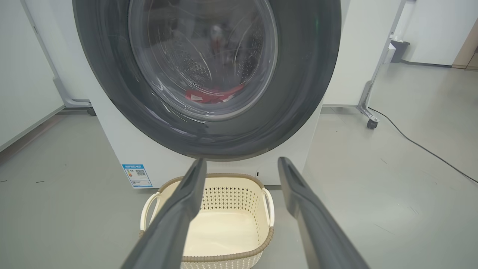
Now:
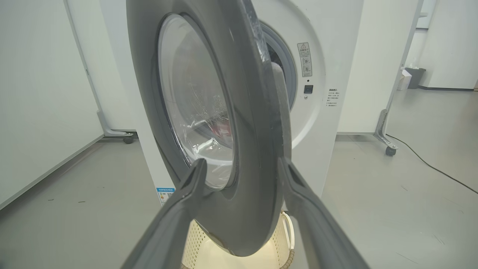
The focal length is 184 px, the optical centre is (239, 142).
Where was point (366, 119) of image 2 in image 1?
[350, 92]
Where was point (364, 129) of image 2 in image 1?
[348, 101]
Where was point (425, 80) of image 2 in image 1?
[408, 55]
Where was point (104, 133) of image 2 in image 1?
[65, 103]
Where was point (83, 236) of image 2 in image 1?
[41, 221]
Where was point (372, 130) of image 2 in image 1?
[356, 102]
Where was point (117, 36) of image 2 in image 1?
out of view
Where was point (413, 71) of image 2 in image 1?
[398, 44]
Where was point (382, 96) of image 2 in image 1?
[368, 67]
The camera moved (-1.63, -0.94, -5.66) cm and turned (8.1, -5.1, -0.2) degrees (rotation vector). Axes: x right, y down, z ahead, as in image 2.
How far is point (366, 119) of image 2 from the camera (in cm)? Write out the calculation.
Same point in image 1: (350, 92)
Lens distortion: small
Corrected for the turn = (350, 92) rotated by (-8.1, 5.1, 0.2) degrees = (370, 117)
Parallax in x = 370 − 366 = 4 px, too small to triangulate
Depth ≈ 104.0 cm
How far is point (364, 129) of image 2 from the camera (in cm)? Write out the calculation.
Same point in image 1: (348, 101)
Lens distortion: small
Corrected for the turn = (348, 101) rotated by (-8.1, 5.1, 0.2) degrees = (369, 126)
Parallax in x = 369 − 364 = 5 px, too small to triangulate
Depth ≈ 106.9 cm
